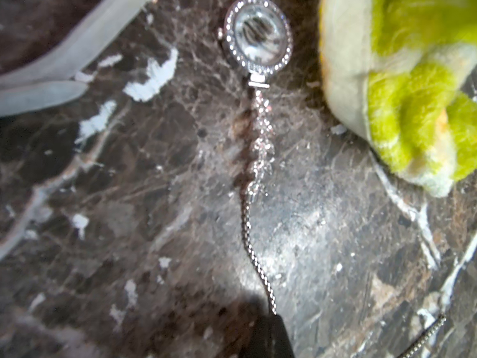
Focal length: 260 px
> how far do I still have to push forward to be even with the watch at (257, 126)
Approx. 3.4 centimetres.
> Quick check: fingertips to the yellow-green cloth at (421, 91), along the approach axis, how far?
Approx. 3.2 centimetres.
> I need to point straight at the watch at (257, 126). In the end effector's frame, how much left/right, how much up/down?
Left by 0.4 centimetres; up by 6.1 centimetres.
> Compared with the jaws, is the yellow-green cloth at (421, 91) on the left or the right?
Right.
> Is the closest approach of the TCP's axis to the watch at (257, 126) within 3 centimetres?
No.
